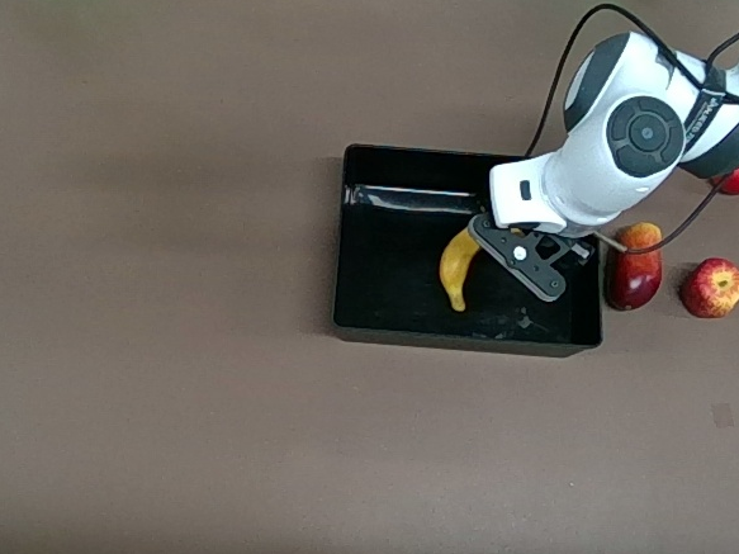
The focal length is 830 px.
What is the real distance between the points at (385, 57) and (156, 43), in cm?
33.9
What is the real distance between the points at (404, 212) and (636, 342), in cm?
34.8
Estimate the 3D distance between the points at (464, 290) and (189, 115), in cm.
46.2
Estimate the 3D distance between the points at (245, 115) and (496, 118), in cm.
35.9
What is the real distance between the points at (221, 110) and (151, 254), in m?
0.23
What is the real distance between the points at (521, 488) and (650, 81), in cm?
53.0
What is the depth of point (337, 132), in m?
1.18
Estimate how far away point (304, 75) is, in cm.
120.6
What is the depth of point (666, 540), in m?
0.99
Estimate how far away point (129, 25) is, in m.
1.23
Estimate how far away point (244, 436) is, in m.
1.04
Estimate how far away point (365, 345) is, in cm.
107.5
